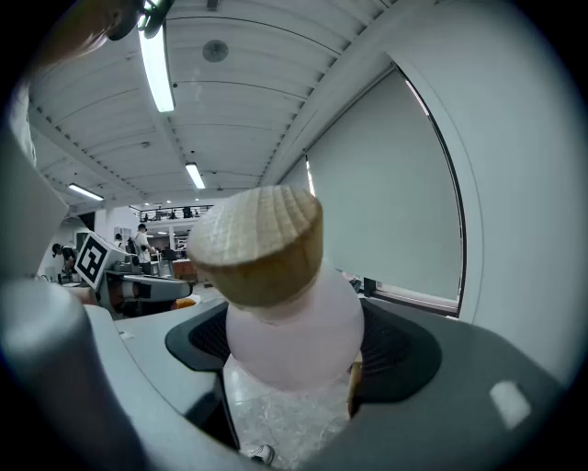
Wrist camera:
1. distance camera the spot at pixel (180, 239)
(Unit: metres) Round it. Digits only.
5.19
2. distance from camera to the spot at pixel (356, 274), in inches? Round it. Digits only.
59
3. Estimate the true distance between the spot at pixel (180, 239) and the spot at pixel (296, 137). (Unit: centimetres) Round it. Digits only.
638
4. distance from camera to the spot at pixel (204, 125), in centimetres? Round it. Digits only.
154
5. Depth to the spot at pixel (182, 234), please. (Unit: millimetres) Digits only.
5235
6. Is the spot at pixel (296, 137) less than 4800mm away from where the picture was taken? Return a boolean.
True
